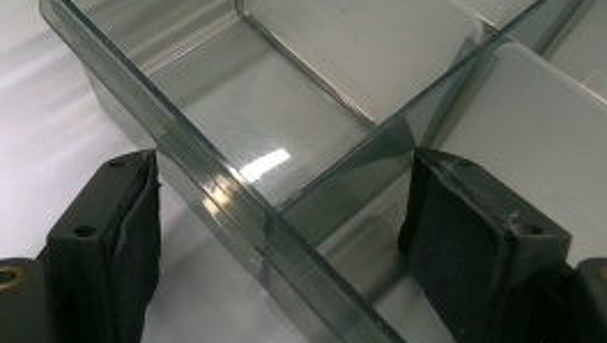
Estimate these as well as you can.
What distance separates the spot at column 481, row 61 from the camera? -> 3.4 inches
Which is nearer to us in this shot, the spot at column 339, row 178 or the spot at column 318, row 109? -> The spot at column 339, row 178
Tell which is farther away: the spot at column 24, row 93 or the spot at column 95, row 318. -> The spot at column 24, row 93
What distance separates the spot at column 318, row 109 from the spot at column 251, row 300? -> 2.0 inches
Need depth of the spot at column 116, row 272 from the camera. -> 2.5 inches
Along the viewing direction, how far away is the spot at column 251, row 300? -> 4.1 inches
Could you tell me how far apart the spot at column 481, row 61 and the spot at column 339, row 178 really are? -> 1.3 inches
